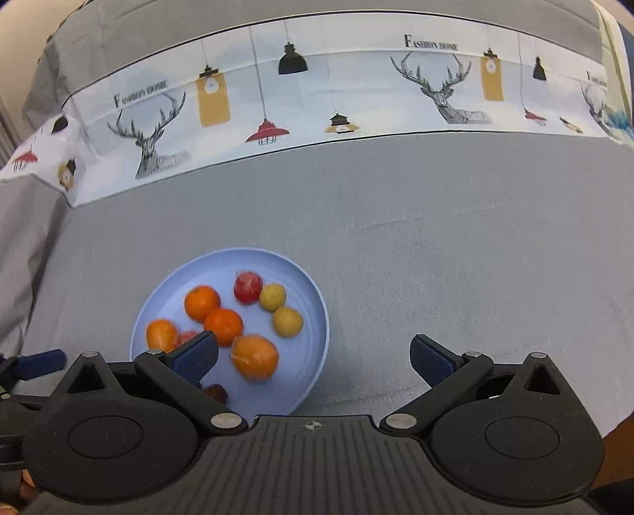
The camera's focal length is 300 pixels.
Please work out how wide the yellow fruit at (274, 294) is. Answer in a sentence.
The estimated width of the yellow fruit at (274, 294) is 3 centimeters.
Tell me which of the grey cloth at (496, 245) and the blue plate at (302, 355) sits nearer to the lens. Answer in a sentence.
Between the grey cloth at (496, 245) and the blue plate at (302, 355), the lens is nearest to the blue plate.
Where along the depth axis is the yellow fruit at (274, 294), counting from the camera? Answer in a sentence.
The z-distance from the camera to the yellow fruit at (274, 294) is 27 centimeters.
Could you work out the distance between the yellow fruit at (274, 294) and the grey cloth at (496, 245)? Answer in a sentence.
Between the yellow fruit at (274, 294) and the grey cloth at (496, 245), the distance is 25 centimeters.
